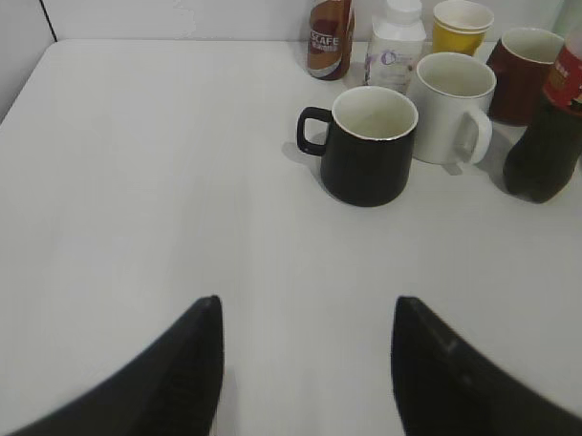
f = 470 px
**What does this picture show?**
A robot gripper's two dark fingers reach over a white surface, with a group of mugs and containers gathered toward the top right.

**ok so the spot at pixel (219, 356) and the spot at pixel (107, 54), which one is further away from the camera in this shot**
spot at pixel (107, 54)

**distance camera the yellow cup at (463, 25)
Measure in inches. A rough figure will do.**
23

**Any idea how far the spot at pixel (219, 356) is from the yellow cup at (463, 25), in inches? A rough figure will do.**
23

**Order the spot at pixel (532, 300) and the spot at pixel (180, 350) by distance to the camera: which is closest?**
spot at pixel (180, 350)

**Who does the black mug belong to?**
The photo can't tell me that.

